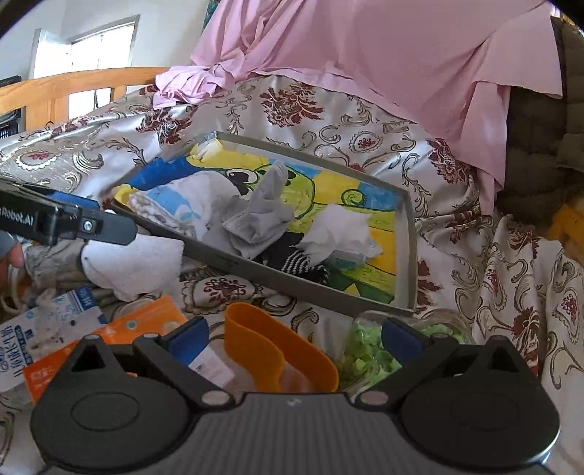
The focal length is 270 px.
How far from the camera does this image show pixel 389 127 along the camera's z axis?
0.505m

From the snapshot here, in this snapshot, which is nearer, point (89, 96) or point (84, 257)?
point (84, 257)

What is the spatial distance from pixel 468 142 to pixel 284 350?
0.613 meters

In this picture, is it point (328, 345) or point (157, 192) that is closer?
point (328, 345)

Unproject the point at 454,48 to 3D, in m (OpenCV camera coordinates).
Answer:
(0.520, -0.672, 0.574)

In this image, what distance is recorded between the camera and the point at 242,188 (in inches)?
14.80

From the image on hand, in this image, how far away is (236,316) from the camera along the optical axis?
0.602 feet

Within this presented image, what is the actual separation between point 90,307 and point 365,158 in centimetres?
45.1

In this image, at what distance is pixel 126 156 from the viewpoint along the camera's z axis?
1.070 feet

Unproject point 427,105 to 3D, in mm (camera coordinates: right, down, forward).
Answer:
(416, -471, 688)

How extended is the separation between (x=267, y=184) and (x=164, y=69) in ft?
2.322

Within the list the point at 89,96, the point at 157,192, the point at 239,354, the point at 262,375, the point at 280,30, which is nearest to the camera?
the point at 262,375

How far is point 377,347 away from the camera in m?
0.170

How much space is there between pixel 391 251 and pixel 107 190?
0.389m

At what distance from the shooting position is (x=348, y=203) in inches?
15.49

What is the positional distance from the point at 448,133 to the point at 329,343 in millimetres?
762

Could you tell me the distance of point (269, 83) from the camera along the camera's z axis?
22.30 inches

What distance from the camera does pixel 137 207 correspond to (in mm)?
253

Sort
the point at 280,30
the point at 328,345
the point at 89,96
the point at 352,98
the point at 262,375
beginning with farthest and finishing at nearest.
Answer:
the point at 89,96
the point at 280,30
the point at 352,98
the point at 328,345
the point at 262,375

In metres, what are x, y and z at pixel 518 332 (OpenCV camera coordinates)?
(0.252, 0.088, 0.220)

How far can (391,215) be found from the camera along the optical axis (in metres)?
0.393

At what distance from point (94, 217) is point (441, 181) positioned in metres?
0.523
